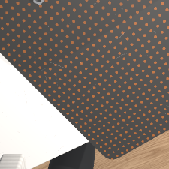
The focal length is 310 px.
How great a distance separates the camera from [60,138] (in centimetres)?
48.8

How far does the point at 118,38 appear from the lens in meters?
0.402

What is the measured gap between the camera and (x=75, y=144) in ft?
1.609

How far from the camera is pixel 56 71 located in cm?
43.3

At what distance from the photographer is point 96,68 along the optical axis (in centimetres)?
42.5

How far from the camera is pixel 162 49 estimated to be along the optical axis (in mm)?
403

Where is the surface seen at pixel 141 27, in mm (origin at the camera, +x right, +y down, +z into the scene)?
(72, -71, 392)

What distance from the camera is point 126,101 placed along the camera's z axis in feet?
1.459

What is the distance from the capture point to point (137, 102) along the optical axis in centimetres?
44.3

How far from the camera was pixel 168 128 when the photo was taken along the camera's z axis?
459 mm
